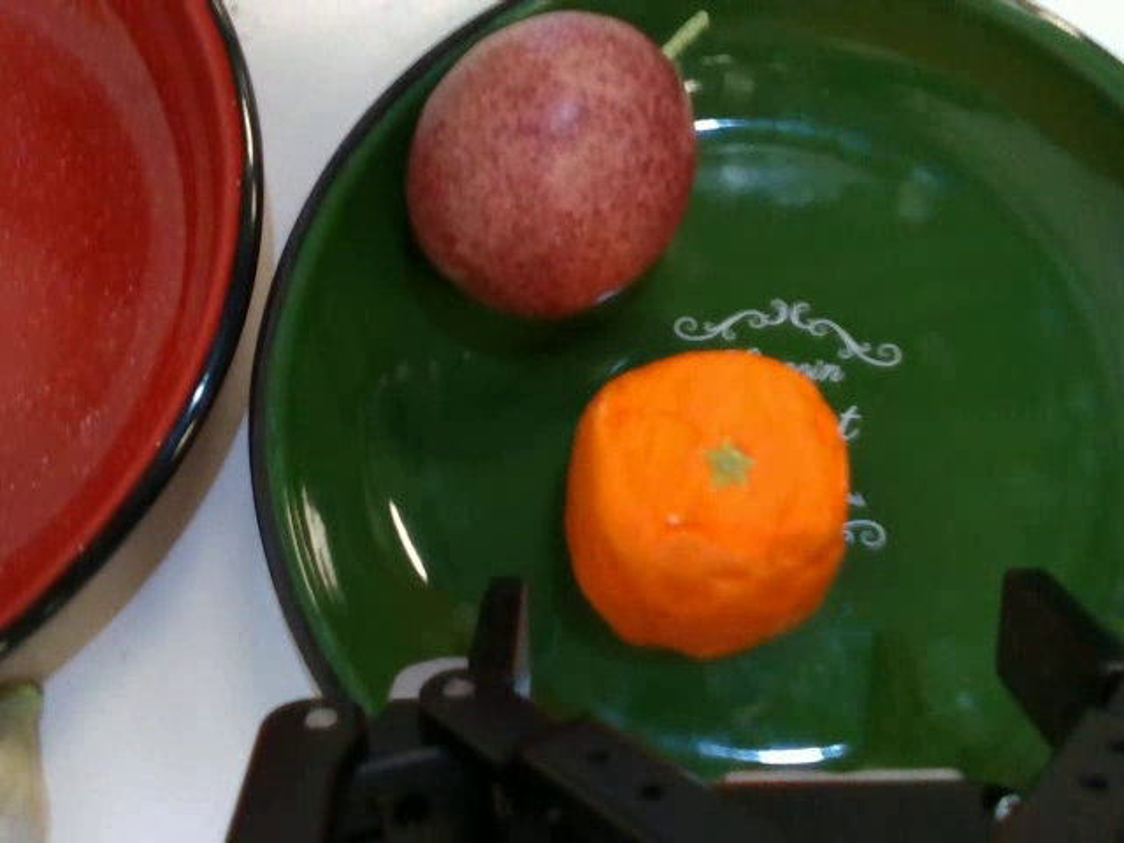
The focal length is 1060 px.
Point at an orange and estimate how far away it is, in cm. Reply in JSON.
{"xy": [706, 499], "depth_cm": 20.1}
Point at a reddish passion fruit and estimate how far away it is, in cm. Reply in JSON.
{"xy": [550, 158], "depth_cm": 21.2}
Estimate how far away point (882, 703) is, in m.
0.237
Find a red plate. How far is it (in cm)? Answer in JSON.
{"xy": [88, 266], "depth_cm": 27.1}
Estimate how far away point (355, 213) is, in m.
0.238
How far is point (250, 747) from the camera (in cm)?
24.1
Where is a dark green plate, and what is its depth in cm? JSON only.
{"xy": [984, 211], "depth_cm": 26.4}
